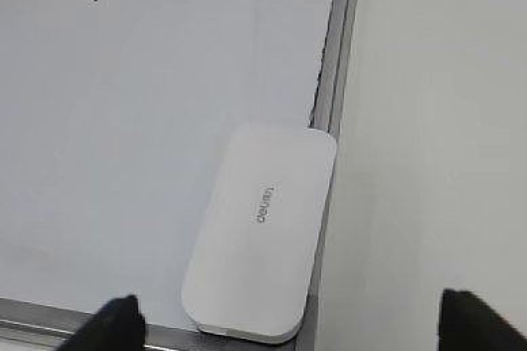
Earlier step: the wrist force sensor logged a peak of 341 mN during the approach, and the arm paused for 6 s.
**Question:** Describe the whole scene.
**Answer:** A white, rounded rectangular object with a grey logo rests on a pale board, near the corner of its grey frame. A plain, light surface lies to the right of the board. Dark, blurry shapes that look like gripper fingertips show at the lower left and lower right edges.

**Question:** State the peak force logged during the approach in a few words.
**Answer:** 341 mN

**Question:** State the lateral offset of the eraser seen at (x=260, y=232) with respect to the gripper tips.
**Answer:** left by 1.1 cm

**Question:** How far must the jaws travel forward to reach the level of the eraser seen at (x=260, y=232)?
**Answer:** 20.4 cm

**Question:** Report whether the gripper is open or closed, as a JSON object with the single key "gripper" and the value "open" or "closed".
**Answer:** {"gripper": "open"}

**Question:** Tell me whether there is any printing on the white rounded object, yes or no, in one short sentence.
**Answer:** Yes, it has a grey logo printed on it.

